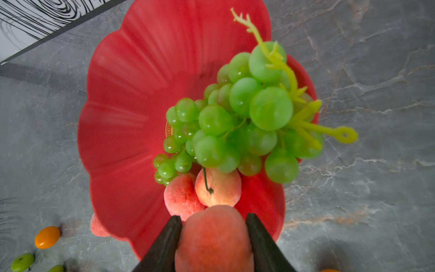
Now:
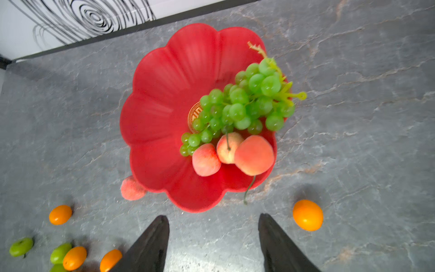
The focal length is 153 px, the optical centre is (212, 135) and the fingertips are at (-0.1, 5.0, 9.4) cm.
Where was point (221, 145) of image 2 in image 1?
[200, 183]
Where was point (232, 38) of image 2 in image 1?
[213, 5]
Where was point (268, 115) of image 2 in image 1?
[268, 155]
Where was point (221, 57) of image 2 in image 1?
[202, 39]
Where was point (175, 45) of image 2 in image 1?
[134, 26]
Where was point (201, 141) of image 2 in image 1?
[176, 170]
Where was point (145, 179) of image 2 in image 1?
[108, 218]
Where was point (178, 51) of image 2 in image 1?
[140, 33]
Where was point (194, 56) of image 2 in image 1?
[164, 39]
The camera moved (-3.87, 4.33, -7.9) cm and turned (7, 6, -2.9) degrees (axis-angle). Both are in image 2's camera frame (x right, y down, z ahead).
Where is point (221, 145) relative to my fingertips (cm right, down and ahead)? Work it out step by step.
Match in image 1: (200, 183)
Lens distortion: small
Corrected for the turn = (200, 183) rotated by (-7, -6, 2.9) degrees = (180, 204)
Shift in y = 204 − 145 = 59 px
Pixels from centre = 204 − 135 = 69 px
Depth = (focal length × move down − pixels from centre × move ahead) / shift = (153 × 4.33 − 69 × (-7.9)) / 59 = (662.49 − (-545.1)) / 59 = 1207.59 / 59 = 20.5 cm
Right of the camera = (x − centre x) × depth / focal length = (221 − 212) × 20.5 / 153 = 1.2 cm
Down from the camera = (y − centre y) × depth / focal length = (145 − 135) × 20.5 / 153 = 1.3 cm
Offset = (right, down, depth) − fingertips = (1.2, 1.3, 20.5) − (-0.1, 5.0, 9.4) = (1.3, -3.7, 11.1) cm
Between the fingers? no
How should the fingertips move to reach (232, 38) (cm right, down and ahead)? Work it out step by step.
Match in image 1: (213, 5)
Lens distortion: small
Corrected for the turn = (213, 5) rotated by (-7, -6, 2.9) degrees = (203, 34)
Shift in x = 203 − 232 = -29 px
Pixels from centre = 203 − 212 = -9 px
Depth = (focal length × move right − pixels from centre × move ahead) / shift = (153 × (-3.87) − (-9) × (-7.9)) / (-29) = (-592.11 − 71.1) / (-29) = -663.21 / (-29) = 22.9 cm
Right of the camera ≈ 2.9 cm
Down from the camera ≈ -13.6 cm
Offset = (right, down, depth) − fingertips = (2.9, -13.6, 22.9) − (-0.1, 5.0, 9.4) = (3.0, -18.6, 13.5) cm
Between the fingers? no
